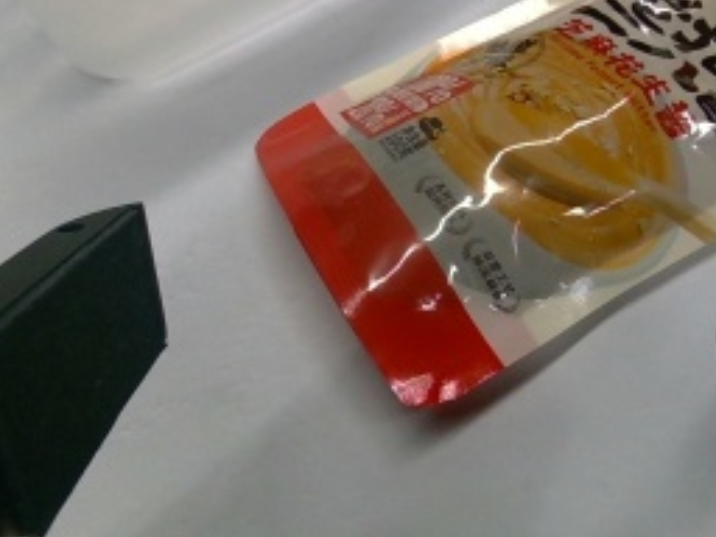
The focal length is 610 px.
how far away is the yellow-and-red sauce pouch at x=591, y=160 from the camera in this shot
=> About 13.1 cm from the camera.
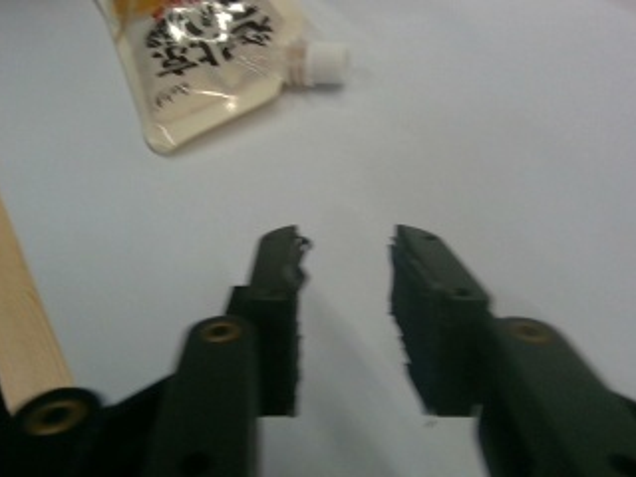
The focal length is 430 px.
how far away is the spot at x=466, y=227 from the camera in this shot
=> About 16.5 cm from the camera.
